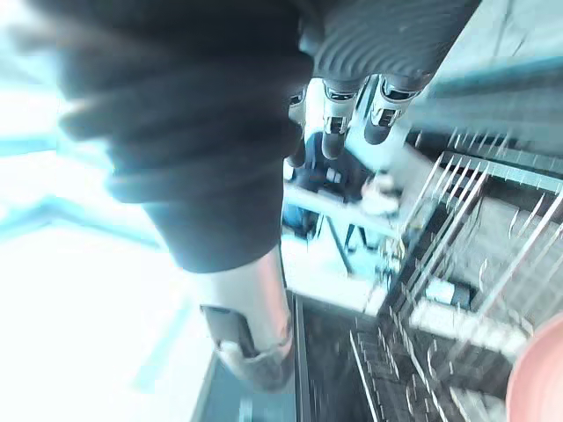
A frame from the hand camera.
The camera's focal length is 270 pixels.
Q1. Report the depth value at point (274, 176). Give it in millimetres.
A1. 65 millimetres

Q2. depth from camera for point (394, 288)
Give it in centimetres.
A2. 49.6 centimetres

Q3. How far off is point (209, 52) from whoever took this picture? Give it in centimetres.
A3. 4.5 centimetres

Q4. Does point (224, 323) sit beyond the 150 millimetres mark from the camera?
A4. no

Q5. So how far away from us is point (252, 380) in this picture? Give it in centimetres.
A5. 9.5 centimetres

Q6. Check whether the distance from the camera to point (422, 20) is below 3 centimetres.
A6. no

